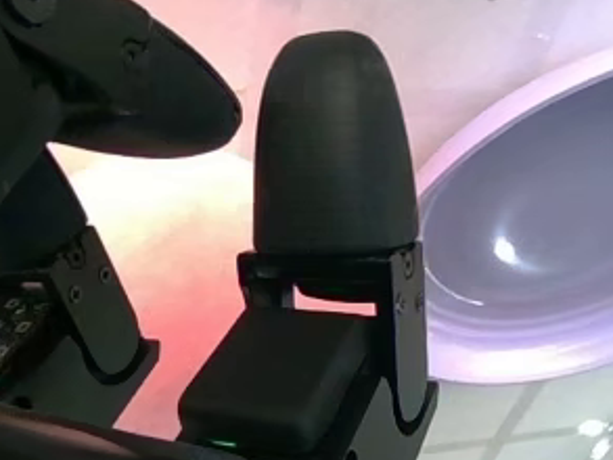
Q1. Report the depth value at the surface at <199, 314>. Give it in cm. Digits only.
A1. 34.4

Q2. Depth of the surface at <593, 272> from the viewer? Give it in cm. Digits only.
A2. 36.8

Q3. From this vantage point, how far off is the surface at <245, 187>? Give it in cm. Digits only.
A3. 29.2

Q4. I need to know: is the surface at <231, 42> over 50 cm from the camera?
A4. No

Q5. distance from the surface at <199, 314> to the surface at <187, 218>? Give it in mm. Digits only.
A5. 61

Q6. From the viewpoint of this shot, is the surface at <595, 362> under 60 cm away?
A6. Yes

